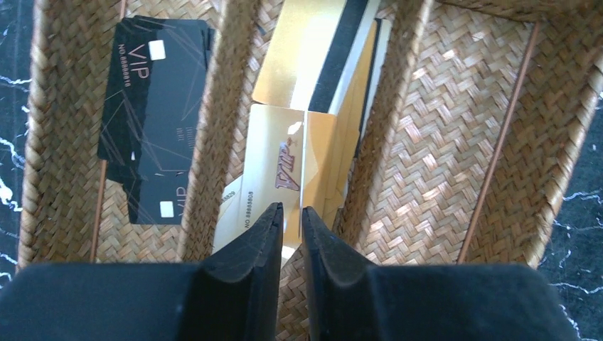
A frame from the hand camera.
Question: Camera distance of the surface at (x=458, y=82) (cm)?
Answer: 19.0 cm.

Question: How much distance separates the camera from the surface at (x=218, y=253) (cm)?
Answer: 8.6 cm.

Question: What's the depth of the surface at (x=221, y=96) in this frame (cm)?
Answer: 15.6 cm.

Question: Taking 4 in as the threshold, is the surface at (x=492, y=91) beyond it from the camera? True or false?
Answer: True.

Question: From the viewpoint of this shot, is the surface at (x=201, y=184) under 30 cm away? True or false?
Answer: True.

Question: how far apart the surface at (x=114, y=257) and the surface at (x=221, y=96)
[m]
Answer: 0.149 m.

